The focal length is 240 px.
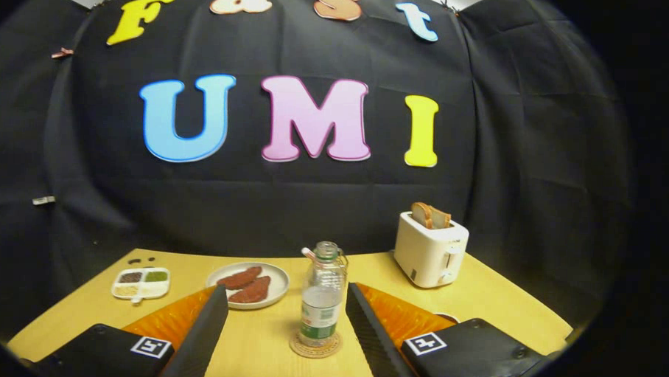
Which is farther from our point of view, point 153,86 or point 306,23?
point 306,23

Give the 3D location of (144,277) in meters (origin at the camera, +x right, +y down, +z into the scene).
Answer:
(-0.447, 0.254, 0.410)

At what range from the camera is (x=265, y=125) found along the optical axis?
664 mm

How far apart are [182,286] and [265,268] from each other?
0.729ft

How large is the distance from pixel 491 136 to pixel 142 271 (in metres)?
1.441

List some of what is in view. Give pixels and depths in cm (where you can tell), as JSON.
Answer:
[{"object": "round woven coaster", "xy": [316, 346], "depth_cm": 31.3}, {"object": "clear plastic bottle", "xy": [322, 299]}, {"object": "round white plate", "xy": [278, 286], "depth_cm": 50.6}, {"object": "white toaster", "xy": [430, 248], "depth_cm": 48.9}, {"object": "white divided dish", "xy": [141, 283], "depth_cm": 38.2}]

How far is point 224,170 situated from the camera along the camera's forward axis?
63.9 centimetres

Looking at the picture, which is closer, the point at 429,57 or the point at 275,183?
the point at 275,183

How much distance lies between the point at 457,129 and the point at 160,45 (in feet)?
4.004

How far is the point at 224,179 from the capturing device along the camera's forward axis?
64.2 centimetres

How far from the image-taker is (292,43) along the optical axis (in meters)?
0.669

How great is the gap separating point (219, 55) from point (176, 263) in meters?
0.751

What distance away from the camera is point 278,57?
0.659 meters

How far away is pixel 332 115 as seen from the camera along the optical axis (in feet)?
2.384

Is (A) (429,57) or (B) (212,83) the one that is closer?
(B) (212,83)

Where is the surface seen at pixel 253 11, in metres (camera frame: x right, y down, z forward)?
(-0.250, -0.742, 0.605)

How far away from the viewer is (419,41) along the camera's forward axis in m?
0.844

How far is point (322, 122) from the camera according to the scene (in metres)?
0.717
